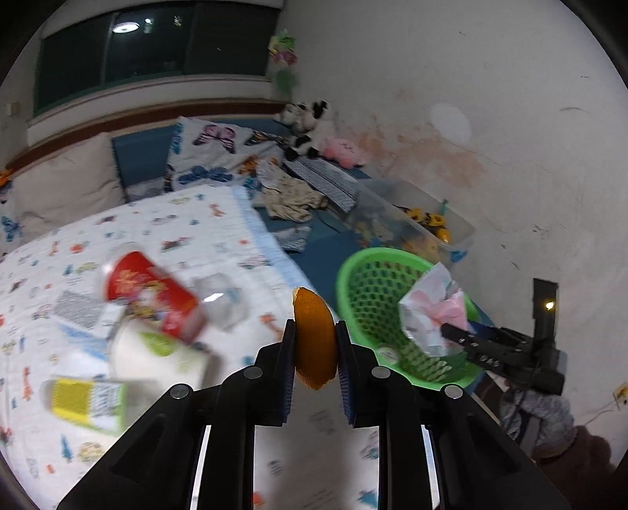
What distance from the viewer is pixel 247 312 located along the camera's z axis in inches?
11.14

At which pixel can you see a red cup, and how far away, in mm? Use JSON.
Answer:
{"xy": [149, 290], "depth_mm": 198}

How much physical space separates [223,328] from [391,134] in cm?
109.5

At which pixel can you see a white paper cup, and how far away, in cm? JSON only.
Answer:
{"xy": [153, 353], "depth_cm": 15.7}

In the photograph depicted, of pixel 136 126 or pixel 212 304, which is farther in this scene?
pixel 136 126

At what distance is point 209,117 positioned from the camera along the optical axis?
116.2cm

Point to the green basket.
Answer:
(353,274)

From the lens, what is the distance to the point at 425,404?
0.199 feet

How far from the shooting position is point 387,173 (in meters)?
1.06

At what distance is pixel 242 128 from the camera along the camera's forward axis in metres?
1.03

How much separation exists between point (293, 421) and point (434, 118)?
108.4 centimetres

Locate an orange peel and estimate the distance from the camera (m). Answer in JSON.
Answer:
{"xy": [314, 333], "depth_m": 0.101}

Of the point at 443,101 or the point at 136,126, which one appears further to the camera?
the point at 136,126

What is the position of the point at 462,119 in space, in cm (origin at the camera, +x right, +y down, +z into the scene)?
(57.9, -57.2, 67.1)

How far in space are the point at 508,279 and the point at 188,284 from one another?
1009 millimetres

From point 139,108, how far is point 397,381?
6.116 feet

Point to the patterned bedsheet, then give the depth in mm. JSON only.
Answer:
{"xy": [157, 219], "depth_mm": 384}

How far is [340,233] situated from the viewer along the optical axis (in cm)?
101.3

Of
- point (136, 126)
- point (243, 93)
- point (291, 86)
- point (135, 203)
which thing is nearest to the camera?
point (135, 203)

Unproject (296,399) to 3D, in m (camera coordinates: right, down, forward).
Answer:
(-0.016, 0.132, 0.216)

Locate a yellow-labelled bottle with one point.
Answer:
(86, 400)

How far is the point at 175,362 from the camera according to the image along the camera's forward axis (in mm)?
163

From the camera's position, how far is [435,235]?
2.680ft
